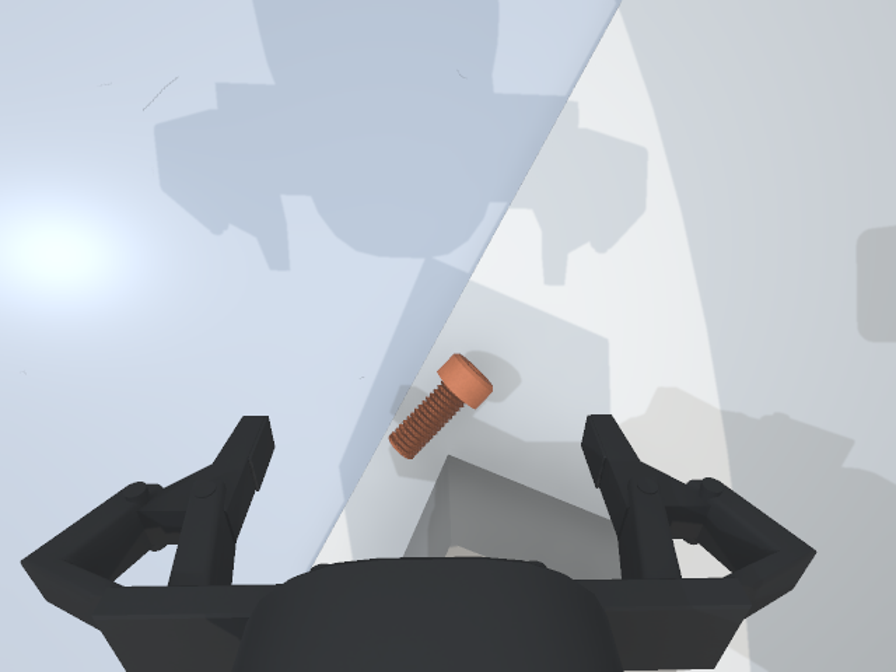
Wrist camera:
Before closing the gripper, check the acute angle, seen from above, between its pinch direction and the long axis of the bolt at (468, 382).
47 deg
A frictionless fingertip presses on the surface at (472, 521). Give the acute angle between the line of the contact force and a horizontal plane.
0 deg
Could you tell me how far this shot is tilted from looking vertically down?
7 deg
